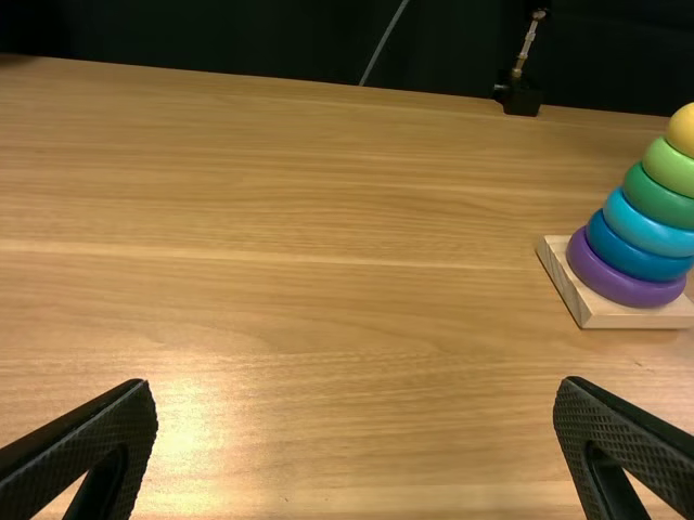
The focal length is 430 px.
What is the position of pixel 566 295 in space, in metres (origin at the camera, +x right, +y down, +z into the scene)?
(0.157, 0.027, 0.307)

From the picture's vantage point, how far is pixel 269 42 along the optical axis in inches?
21.73

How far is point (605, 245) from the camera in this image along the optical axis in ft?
0.921

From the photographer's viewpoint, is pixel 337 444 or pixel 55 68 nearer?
pixel 337 444

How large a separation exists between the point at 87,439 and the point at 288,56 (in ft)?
1.924

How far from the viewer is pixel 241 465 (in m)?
0.200

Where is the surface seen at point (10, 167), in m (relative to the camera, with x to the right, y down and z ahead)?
(-0.286, -0.076, 0.353)

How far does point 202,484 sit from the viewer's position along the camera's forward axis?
0.191 m

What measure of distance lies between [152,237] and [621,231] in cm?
32.1

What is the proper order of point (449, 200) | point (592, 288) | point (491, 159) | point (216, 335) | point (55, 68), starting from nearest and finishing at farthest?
point (216, 335) → point (592, 288) → point (449, 200) → point (491, 159) → point (55, 68)

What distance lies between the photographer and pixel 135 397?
75 millimetres

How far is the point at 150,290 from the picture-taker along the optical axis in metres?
0.272

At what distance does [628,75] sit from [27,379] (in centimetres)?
87.3

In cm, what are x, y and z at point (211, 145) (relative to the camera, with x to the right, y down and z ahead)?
(-13.6, -11.0, 41.6)

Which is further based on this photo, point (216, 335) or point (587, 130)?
point (587, 130)

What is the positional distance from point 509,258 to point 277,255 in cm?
18.3

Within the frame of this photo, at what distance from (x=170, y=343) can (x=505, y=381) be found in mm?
198

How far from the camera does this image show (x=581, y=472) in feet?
0.240

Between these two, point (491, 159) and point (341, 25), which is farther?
point (341, 25)

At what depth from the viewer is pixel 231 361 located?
241mm

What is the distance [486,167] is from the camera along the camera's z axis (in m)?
0.448

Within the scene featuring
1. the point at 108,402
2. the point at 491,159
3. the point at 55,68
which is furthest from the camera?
the point at 55,68

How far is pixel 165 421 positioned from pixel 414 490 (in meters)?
0.127
